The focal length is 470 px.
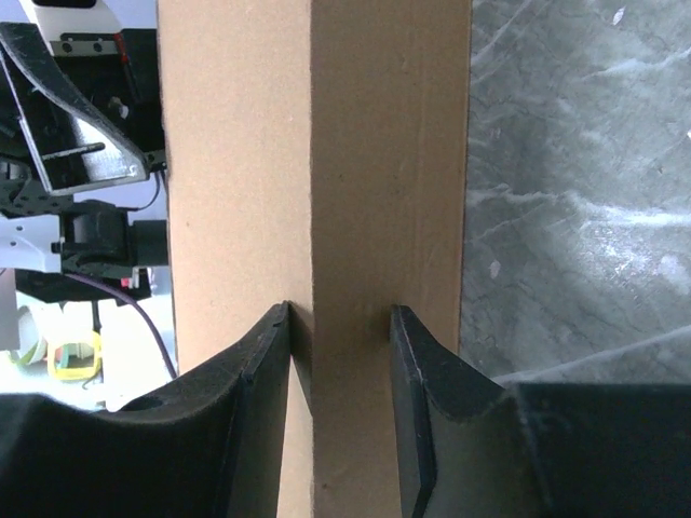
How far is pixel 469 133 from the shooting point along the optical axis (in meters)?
0.155

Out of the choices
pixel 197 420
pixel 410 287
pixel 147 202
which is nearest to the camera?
pixel 197 420

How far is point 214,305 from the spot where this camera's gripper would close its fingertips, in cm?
10.5

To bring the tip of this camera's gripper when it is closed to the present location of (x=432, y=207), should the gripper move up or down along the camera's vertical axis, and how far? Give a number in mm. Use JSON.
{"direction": "up", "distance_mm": 34}

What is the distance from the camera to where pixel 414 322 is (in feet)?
0.400

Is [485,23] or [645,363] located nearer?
[645,363]

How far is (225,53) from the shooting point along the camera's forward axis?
0.189 meters

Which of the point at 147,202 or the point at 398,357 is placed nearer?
the point at 398,357

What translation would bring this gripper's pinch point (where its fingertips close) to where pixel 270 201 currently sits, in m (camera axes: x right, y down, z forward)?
(-0.025, -0.037, 0.004)

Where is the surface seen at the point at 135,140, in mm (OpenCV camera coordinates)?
(-158, -89, 358)

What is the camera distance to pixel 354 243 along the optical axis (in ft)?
0.436

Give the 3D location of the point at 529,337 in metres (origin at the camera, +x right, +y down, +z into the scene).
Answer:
(0.055, 0.023, 0.138)

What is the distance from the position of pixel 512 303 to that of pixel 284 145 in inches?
3.33

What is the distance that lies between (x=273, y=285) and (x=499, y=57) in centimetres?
10.1

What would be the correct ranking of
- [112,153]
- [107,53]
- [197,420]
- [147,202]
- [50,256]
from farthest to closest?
[147,202]
[50,256]
[107,53]
[112,153]
[197,420]

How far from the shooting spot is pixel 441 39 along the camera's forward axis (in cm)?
13.6

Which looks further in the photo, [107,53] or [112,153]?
[107,53]

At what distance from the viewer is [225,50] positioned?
18.9cm

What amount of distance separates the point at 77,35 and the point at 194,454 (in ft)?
1.169

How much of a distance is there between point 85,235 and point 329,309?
1.727ft

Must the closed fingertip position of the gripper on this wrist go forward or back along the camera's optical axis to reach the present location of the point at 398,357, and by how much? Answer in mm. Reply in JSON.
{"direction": "back", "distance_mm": 37}

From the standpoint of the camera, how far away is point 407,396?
0.338 ft

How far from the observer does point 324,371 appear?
0.134m

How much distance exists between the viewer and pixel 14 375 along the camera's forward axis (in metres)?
3.126

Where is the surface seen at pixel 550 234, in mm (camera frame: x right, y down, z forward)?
(57, -7, 129)

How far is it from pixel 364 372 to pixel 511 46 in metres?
0.107

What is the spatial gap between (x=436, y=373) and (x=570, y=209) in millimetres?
66
